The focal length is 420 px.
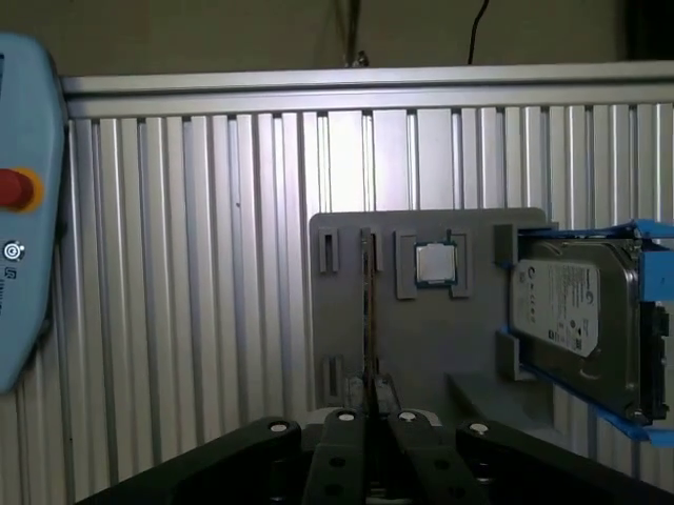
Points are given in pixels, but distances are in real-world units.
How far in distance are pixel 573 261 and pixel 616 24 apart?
107.7 cm

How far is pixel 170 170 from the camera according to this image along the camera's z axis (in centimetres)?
36.2

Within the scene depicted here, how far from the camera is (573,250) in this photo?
0.871 ft

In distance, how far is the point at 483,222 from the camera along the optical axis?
35.9 cm

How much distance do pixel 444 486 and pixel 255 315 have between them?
305 mm

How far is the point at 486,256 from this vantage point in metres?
0.360

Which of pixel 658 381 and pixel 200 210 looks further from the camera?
pixel 200 210

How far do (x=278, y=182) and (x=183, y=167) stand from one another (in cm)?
8.4

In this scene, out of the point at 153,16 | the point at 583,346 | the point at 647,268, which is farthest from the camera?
the point at 153,16

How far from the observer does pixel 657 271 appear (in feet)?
0.690

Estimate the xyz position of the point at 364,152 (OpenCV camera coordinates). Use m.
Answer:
(0.024, -0.092, 0.364)

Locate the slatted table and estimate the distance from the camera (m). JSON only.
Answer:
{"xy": [191, 317], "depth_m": 0.366}

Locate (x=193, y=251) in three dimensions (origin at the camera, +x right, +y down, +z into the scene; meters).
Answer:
(-0.127, -0.005, 0.365)

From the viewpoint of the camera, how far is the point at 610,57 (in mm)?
1005

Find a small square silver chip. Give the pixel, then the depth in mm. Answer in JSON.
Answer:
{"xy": [434, 264], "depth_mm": 348}

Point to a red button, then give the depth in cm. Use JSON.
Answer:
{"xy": [16, 189], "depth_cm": 31.2}

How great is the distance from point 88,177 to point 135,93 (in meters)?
0.084

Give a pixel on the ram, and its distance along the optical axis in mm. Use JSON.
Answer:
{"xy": [368, 300], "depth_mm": 355}

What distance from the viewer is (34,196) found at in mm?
328

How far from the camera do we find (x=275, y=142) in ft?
1.190

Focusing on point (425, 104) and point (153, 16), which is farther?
point (153, 16)

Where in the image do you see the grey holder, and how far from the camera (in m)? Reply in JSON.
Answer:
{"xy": [421, 348], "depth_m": 0.363}
